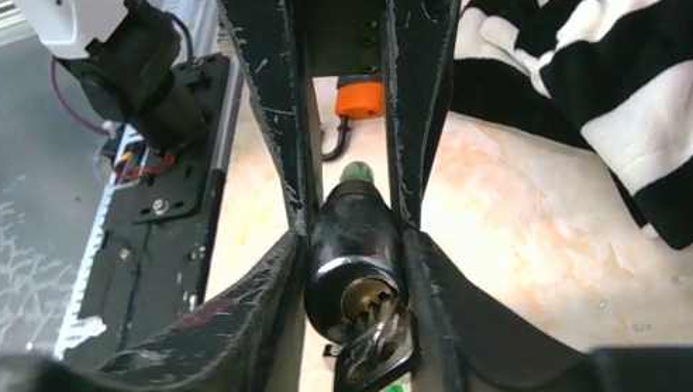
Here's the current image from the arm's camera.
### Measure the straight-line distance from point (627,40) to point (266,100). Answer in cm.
approx. 30.1 centimeters

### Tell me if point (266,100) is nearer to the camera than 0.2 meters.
yes

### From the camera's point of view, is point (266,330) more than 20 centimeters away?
no

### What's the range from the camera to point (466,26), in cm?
approx. 50.8 centimeters

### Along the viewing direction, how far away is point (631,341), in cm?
approx. 35.2 centimeters

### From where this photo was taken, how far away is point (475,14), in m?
approx. 0.509 meters

